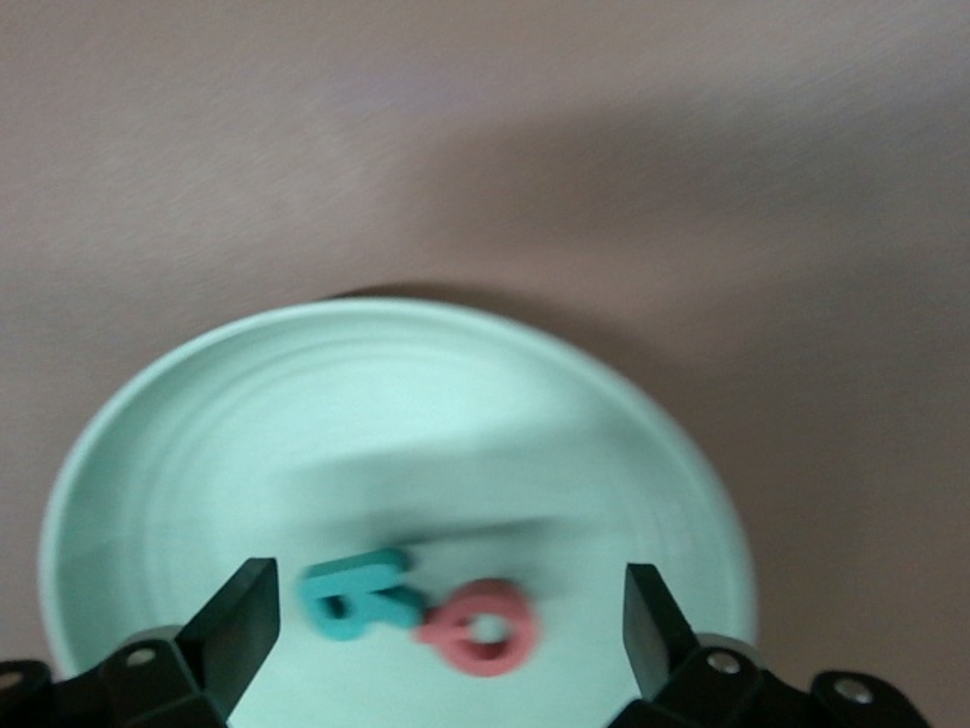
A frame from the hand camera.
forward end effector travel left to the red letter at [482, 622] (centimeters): 2.5
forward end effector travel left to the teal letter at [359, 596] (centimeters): 1.8
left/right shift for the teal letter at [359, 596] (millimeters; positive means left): +30
